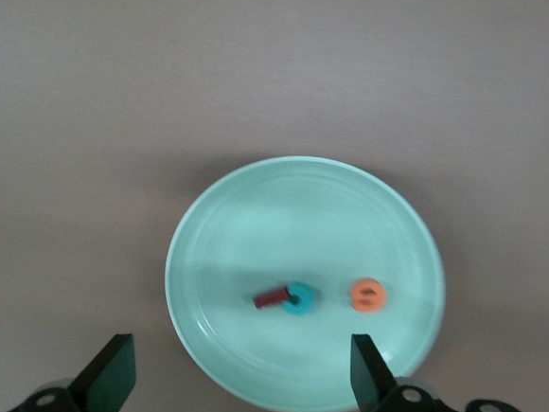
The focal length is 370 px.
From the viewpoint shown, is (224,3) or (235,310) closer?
(224,3)

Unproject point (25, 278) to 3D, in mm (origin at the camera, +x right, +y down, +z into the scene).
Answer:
(-215, 63, 310)

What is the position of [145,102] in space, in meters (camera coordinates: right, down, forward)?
(-0.096, -0.076, 0.268)

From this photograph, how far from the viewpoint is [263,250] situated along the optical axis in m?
0.28

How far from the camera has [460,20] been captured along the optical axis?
23.6 centimetres

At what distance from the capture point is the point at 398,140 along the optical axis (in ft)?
0.84

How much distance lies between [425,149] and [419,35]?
75 mm

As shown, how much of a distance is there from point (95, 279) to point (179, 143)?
0.453ft

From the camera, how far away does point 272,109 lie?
260mm

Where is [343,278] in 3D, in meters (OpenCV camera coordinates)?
(0.051, 0.055, 0.276)

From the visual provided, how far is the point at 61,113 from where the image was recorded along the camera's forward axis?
27.6 centimetres

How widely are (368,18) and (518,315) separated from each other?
239 mm

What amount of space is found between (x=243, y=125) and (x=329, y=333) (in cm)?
17.2

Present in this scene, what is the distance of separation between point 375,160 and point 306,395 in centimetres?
18.7

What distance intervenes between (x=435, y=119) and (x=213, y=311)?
215 millimetres

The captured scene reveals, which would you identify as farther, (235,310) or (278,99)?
(235,310)

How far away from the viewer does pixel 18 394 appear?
337mm

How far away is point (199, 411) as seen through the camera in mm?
320

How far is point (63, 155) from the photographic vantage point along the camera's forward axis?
0.28 meters

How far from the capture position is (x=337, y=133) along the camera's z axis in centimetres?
25.9
